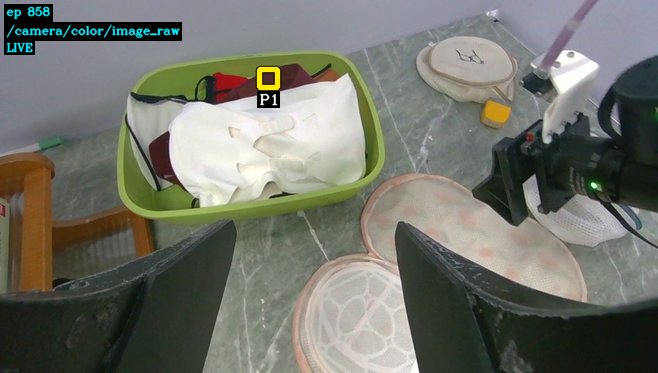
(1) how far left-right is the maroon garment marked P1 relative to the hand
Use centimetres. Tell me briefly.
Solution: For the maroon garment marked P1: 8.0 cm left.
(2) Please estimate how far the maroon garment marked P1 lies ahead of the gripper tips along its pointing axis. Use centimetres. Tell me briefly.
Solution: 32.8 cm.
